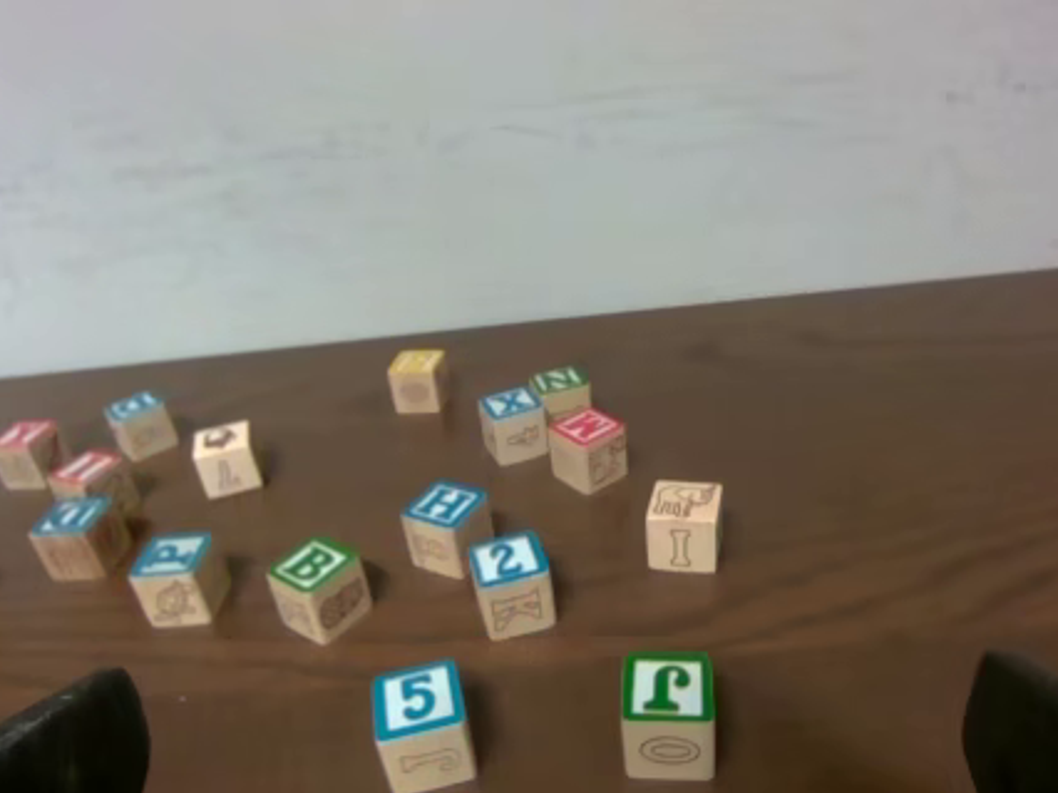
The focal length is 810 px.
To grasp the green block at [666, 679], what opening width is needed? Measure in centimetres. roughly 3.0 cm
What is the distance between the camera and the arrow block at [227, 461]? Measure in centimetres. roughly 44.2 cm
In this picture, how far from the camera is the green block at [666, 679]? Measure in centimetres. roughly 27.2 cm
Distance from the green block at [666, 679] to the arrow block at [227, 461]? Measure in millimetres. roughly 283 mm
